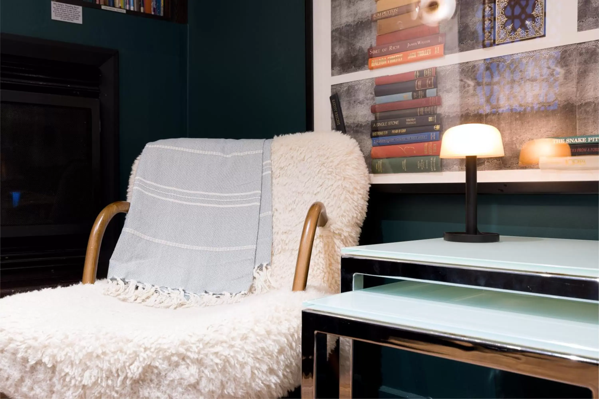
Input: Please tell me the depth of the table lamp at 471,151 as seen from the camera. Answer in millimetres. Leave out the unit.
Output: 1970
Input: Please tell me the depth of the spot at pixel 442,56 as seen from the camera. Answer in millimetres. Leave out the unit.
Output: 2248
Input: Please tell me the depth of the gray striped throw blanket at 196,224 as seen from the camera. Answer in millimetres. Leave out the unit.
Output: 2341
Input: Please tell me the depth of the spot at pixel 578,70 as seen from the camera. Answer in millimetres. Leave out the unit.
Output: 2008
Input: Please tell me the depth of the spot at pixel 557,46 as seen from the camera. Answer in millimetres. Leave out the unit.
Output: 2036
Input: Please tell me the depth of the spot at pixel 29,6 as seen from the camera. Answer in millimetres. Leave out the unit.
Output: 2782
